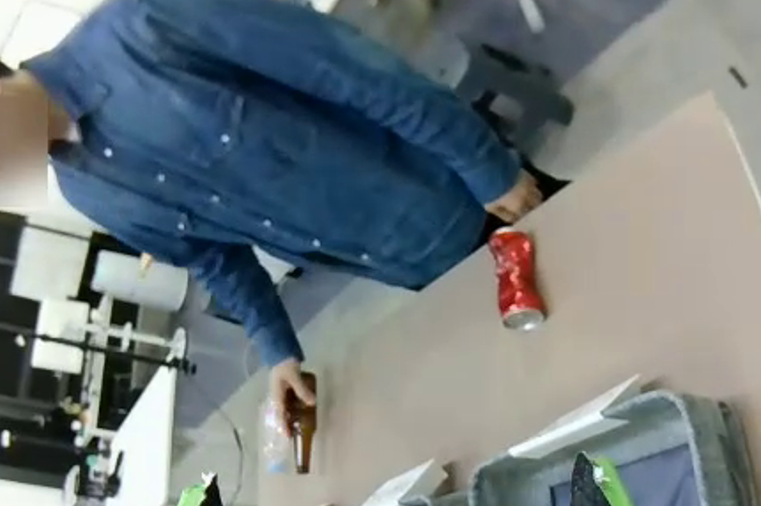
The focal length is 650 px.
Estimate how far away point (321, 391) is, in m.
1.26
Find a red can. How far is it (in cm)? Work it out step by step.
Position in the image: (510, 245)
Edge pixels: (507, 229), (526, 330)
Apparent size = √((526 − 507)² + (330 − 229)²) = 103 px
Real size ≈ 13.3 cm
Distance from the camera = focal length × real size ÷ apparent size = 650 × 13.3 ÷ 103 = 83.9 cm
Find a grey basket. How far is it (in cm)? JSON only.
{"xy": [510, 490], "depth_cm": 71.2}
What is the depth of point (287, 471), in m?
1.32
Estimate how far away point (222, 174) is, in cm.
84.1
